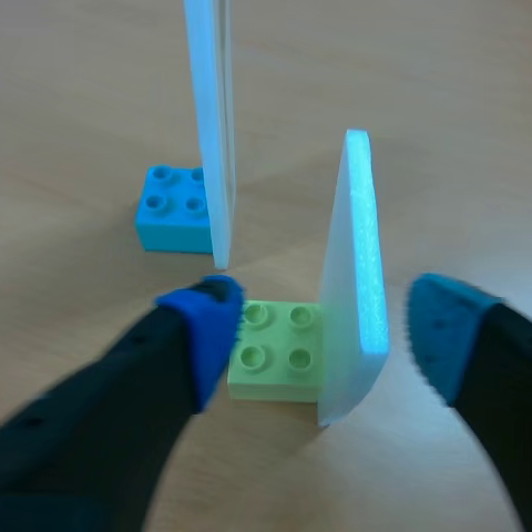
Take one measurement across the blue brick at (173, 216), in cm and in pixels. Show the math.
True span: about 3.5 cm
Endpoints: (172, 252), (176, 169)
Span in the image = sqrt((176 - 172)^2 + (252 - 169)^2) = 83 px
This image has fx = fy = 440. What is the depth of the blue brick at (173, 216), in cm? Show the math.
Depth = focal length * true span / span in the image = 440 * 3.5 / 83 = 18.6 cm
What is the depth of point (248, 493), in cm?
14.2
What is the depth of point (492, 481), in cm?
15.1
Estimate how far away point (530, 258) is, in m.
0.207
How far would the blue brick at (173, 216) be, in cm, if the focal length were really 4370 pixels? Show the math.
Depth = focal length * true span / span in the image = 4370 * 3.5 / 83 = 184.3 cm
